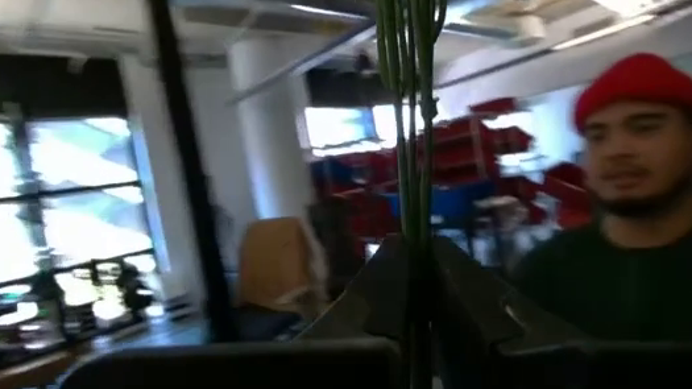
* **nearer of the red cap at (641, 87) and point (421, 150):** Point (421, 150)
